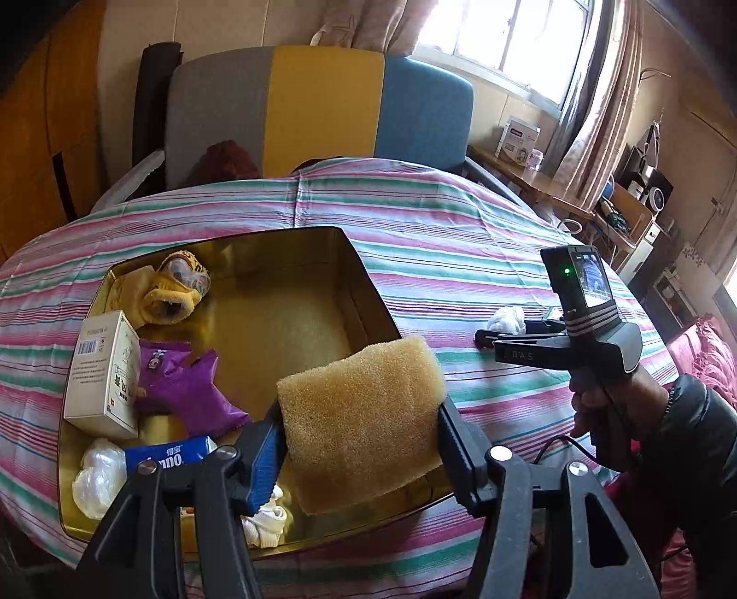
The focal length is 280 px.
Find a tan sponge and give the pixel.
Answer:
[364,424]

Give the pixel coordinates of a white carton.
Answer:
(104, 373)

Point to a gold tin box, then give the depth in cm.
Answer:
(369, 295), 24.9 cm

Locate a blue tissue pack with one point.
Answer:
(168, 454)

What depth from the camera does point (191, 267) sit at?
22.9cm

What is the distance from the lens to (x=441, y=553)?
0.495 feet

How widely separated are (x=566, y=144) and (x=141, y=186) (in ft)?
6.84

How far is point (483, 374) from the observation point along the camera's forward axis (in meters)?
0.27

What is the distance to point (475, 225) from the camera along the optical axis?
1.605 ft

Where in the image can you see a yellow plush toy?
[173, 295]

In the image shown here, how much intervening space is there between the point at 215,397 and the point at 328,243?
203mm

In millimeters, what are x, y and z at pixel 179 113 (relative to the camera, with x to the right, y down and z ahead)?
(-621, -707, 611)

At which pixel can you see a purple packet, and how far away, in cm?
(184, 392), 15.9 cm

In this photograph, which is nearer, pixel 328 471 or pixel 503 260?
pixel 328 471

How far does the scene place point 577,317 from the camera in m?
0.18

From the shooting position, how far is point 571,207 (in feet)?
2.94

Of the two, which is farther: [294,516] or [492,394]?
[492,394]

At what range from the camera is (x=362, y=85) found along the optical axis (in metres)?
0.70

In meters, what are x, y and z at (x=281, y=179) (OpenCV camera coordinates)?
(-0.149, -0.264, 0.462)

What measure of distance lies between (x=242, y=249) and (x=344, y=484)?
264mm

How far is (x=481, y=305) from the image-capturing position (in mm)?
345

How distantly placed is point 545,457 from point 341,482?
0.769ft
